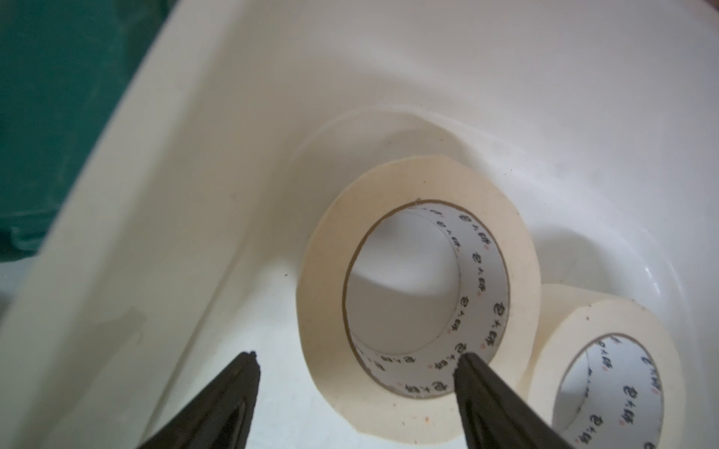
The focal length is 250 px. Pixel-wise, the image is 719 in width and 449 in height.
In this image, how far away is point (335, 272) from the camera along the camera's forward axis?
0.335ft

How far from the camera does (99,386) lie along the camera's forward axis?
0.371 ft

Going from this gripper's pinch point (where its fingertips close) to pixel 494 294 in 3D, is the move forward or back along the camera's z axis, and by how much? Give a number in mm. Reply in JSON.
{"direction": "forward", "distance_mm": 33}

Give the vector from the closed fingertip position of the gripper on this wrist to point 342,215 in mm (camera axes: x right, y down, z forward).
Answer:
(-7, -54, 9)

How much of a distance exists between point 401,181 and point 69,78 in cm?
11.0

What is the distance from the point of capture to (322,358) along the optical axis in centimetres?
10.0

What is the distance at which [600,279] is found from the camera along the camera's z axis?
17.6 cm

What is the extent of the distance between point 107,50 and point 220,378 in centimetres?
9.6

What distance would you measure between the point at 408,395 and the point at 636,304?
140 millimetres

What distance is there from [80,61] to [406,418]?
0.160 meters

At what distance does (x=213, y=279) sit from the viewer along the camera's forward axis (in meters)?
0.124

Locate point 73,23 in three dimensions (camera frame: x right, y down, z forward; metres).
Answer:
(-0.080, -0.053, 0.070)

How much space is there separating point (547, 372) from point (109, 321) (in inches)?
8.25

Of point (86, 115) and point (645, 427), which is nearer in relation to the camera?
point (86, 115)

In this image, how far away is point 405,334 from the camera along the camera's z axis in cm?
14.5

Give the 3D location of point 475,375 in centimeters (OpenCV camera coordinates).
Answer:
(3.8, 4.6, 8.1)

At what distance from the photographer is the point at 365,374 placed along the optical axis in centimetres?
10.4

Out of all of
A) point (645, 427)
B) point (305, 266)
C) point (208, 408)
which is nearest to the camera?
point (208, 408)

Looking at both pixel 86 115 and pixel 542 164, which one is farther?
pixel 542 164

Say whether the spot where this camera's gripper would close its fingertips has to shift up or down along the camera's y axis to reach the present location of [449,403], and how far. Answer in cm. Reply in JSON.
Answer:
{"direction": "down", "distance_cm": 2.4}

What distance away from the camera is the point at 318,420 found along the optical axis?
133mm

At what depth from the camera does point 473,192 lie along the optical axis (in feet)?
0.386

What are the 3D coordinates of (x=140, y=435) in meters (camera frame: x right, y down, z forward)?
(-0.101, 0.092, 0.116)

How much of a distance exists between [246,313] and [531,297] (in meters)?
0.142

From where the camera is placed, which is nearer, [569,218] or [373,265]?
[373,265]

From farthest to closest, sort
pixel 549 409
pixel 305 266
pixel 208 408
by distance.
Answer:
pixel 549 409 → pixel 305 266 → pixel 208 408

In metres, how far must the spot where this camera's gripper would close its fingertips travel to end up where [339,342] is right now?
0.011
